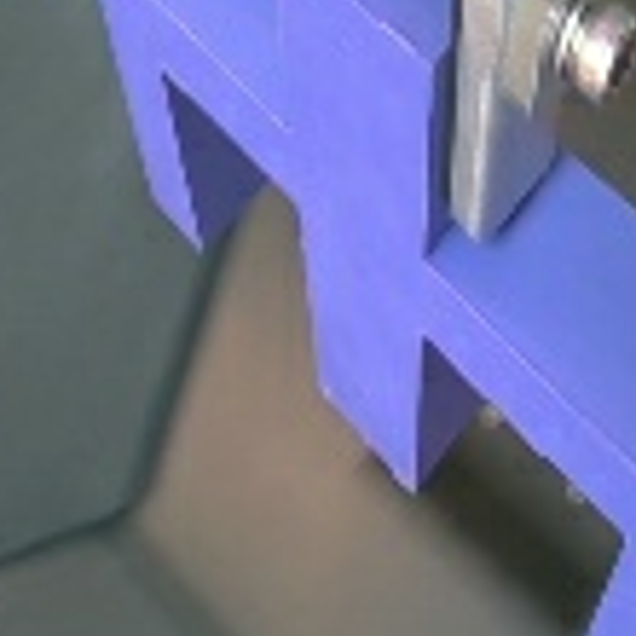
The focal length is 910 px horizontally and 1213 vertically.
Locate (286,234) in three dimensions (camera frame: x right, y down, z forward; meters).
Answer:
(-0.018, -0.036, 0.520)

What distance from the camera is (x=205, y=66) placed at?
172 millimetres

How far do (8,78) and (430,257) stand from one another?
1.356 feet

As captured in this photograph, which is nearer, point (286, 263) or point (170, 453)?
point (286, 263)

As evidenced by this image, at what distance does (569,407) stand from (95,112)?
0.423 metres

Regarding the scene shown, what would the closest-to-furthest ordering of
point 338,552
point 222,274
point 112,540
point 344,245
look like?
1. point 344,245
2. point 338,552
3. point 222,274
4. point 112,540

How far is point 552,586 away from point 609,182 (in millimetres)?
149

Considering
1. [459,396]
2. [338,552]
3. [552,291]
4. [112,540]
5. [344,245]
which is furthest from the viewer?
[112,540]

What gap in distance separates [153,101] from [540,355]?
104 millimetres

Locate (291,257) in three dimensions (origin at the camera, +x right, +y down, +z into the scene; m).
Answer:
(-0.014, -0.026, 0.518)

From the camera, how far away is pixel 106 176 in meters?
0.522

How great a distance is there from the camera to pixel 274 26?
17.0 centimetres

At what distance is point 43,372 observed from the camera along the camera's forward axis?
55.0 centimetres

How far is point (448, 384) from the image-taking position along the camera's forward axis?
18.2 centimetres

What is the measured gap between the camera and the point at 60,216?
1.726 feet

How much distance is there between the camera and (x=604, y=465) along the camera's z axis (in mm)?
134

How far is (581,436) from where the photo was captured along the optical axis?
0.135 metres

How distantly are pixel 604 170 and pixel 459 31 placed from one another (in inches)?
12.75

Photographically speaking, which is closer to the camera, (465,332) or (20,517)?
(465,332)

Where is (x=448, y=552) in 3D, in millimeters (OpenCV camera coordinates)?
(68, 91, 467)

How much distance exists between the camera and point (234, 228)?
0.539 metres

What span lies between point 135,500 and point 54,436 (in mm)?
60
